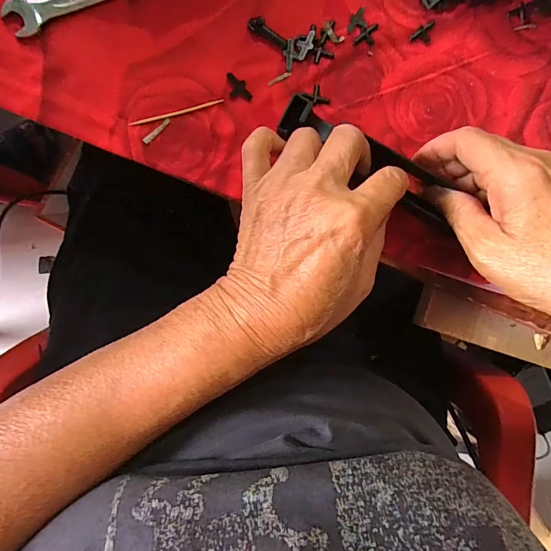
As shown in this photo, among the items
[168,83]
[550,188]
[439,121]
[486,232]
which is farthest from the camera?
[439,121]

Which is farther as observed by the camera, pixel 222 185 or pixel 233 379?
pixel 222 185

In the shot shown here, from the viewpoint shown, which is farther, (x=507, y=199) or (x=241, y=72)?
(x=241, y=72)

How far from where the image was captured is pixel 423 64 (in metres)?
0.275

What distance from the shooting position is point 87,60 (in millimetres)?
244

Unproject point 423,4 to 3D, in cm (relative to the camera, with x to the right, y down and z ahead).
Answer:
(10.4, -19.1, 26.9)

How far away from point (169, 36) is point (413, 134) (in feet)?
0.589

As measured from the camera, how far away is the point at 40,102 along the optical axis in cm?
24.0

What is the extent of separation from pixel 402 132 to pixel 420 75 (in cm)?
4.3

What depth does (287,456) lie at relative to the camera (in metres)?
0.208

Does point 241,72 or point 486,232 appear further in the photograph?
point 241,72

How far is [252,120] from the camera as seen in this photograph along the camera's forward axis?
0.856ft

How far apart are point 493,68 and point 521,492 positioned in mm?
337

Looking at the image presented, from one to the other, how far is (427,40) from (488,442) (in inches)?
13.05

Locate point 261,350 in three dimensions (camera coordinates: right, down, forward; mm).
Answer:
(-8, 40, 205)

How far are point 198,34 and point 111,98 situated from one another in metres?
0.070

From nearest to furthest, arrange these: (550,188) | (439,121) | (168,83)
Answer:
(550,188), (168,83), (439,121)

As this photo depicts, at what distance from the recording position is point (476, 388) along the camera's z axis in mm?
356

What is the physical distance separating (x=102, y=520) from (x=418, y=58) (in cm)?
33.6

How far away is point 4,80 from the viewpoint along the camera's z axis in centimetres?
23.6

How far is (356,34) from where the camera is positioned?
26.6 cm

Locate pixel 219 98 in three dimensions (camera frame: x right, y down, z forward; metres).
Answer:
(-0.037, -0.117, 0.253)

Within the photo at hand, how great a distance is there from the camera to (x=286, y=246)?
8.06 inches
